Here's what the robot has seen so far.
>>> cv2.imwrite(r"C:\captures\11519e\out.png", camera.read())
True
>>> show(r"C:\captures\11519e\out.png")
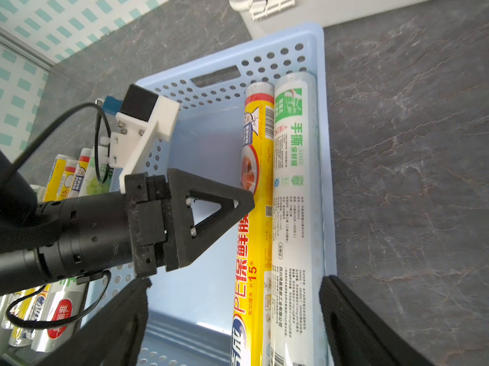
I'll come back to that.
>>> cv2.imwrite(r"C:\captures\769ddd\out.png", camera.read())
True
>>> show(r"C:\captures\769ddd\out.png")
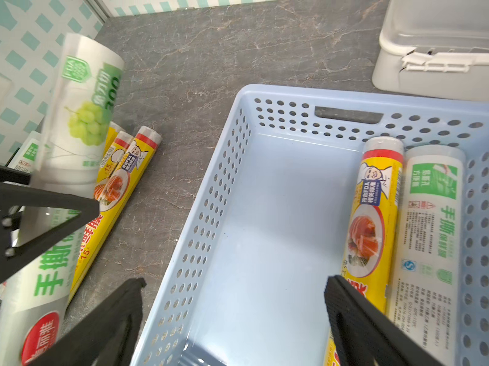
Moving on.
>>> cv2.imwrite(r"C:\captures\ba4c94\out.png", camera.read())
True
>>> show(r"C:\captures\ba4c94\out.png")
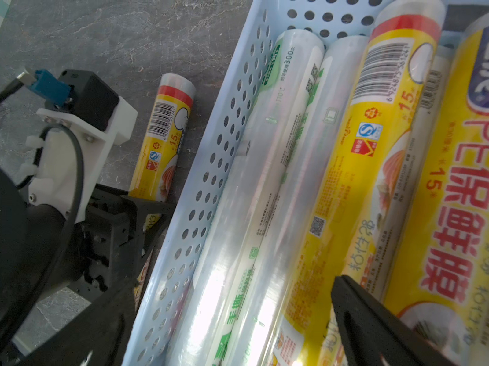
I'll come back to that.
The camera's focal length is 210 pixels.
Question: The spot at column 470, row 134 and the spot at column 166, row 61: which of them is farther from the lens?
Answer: the spot at column 166, row 61

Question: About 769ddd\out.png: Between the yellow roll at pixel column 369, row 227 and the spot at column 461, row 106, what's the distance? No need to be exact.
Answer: 128 mm

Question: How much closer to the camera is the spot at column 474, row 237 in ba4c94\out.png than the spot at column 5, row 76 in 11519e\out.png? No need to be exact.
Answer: 463 mm

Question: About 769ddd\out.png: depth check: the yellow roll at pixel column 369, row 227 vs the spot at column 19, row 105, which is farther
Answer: the spot at column 19, row 105

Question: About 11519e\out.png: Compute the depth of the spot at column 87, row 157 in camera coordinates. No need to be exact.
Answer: 378 mm

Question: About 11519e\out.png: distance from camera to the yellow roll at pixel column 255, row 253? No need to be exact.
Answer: 212 mm

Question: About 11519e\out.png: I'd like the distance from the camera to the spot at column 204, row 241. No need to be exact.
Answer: 159 mm

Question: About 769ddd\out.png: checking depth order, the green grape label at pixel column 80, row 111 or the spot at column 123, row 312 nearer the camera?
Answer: the spot at column 123, row 312

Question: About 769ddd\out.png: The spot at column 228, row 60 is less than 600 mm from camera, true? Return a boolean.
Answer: true

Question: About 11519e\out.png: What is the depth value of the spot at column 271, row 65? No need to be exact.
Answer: 240 mm

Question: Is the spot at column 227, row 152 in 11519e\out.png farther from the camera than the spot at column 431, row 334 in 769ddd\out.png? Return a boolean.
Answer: true

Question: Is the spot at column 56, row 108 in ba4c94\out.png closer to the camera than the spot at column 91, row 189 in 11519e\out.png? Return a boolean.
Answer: true

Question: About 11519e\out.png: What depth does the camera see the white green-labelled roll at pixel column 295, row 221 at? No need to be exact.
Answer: 194 mm

